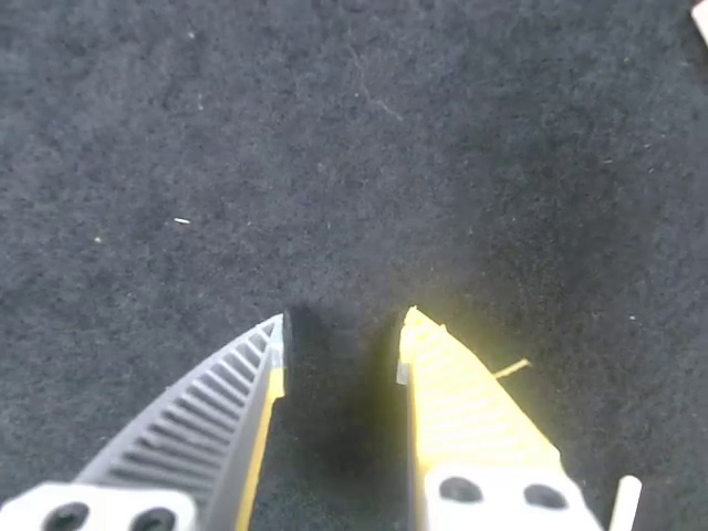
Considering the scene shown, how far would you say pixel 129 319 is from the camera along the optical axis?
119 mm

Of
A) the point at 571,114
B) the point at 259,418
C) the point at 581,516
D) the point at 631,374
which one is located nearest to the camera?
the point at 581,516

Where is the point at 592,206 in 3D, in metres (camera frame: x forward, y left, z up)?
(0.126, -0.063, 0.013)

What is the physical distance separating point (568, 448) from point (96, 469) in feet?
0.408

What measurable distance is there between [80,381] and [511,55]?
4.98 inches

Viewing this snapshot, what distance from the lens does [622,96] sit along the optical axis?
12.0cm

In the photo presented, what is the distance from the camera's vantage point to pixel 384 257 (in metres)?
0.123

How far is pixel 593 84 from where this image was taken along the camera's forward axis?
118mm

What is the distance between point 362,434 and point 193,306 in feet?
0.184

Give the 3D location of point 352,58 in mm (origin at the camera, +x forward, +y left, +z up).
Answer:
(110, -2, 44)

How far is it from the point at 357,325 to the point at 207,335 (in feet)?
0.121

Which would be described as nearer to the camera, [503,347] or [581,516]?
[581,516]

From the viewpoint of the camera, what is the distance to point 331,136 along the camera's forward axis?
0.373 ft

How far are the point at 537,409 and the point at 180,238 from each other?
4.14 inches

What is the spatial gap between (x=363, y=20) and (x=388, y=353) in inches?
3.10

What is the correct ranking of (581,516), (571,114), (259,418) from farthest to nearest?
1. (571,114)
2. (259,418)
3. (581,516)

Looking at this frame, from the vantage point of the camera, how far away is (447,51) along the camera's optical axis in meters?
0.112

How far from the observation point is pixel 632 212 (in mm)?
128

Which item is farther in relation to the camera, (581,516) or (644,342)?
(644,342)

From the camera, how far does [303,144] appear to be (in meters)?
0.113

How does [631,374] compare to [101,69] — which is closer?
[101,69]

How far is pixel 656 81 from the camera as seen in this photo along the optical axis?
4.72 inches

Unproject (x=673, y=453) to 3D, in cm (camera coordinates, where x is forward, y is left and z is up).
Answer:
(14.9, -9.8, -5.7)
